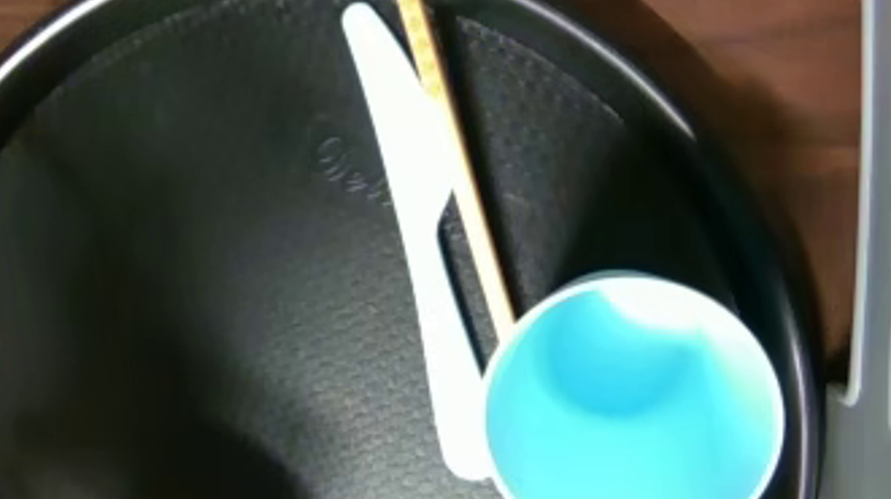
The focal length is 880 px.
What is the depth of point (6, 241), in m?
0.357
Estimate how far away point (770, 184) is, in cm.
28.5
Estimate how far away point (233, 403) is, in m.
0.349
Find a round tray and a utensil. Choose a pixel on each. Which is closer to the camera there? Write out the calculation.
Round tray: pixel (155, 397), depth ≈ 35.7 cm
Utensil: pixel (400, 111), depth ≈ 29.9 cm
Depths: 29.9 < 35.7
Closer: utensil
